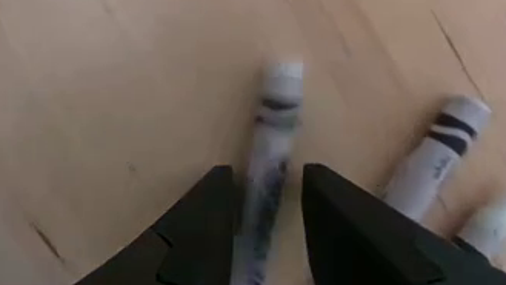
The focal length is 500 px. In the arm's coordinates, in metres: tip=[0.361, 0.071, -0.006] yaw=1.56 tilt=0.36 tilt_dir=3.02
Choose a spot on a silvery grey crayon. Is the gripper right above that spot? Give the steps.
Silvery grey crayon: at (276, 110)
Where the gripper would land: (275, 181)
Offset right in the picture ≈ 0.000 m
Offset up in the picture ≈ 0.016 m
Picture right, in the arm's axes = (cos(yaw), sin(yaw)) = (cos(1.56), sin(1.56)) = (0.011, 1.000)
Picture up, in the arm's axes = (-sin(yaw), cos(yaw)) = (-1.000, 0.011)
Move = offset right × picture right + offset up × picture up = 0.000 × (0.011, 1.000) + 0.016 × (-1.000, 0.011) = (-0.016, 0.000) m
Goal = tip + move = (0.361, 0.071) + (-0.016, 0.000) = (0.345, 0.071) m
Distance to move = √((-0.016)² + 0.000²) = 0.016 m
Lined up (within 0.02 m)? 0.016 < 0.02, so yes
